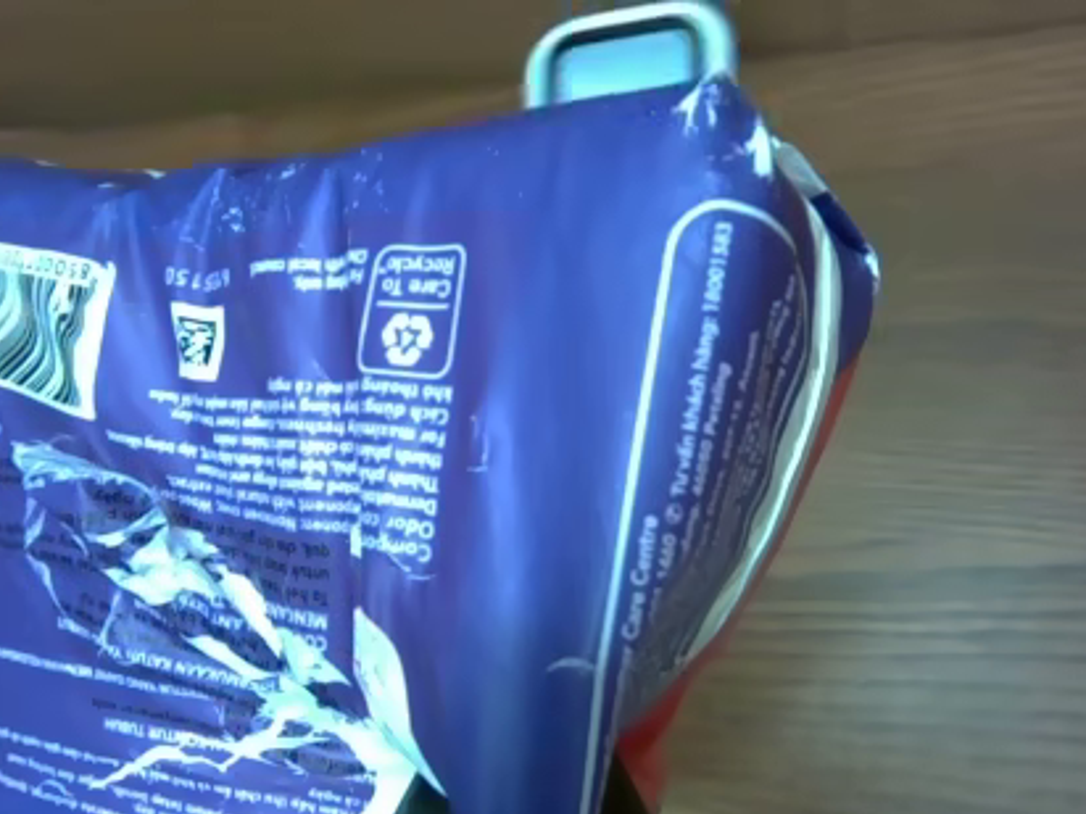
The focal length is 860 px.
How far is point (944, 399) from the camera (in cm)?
35.7
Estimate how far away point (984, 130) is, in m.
0.388
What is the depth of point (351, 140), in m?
0.521
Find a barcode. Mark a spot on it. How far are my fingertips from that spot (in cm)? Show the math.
Where the fingertips would meet: pixel (520, 784), depth ≈ 9.5 cm
Barcode: pixel (25, 314), depth ≈ 10.4 cm
Forward = object depth - fingertip depth = 10.4 - 9.5 = 0.9 cm
Right of the fingertips ≈ -6.1 cm
Down from the fingertips ≈ -5.4 cm
Straight-line distance = sqrt(forward^2 + right^2 + down^2) = sqrt(0.9^2 + (-6.1)^2 + (-5.4)^2) = 8.2 cm
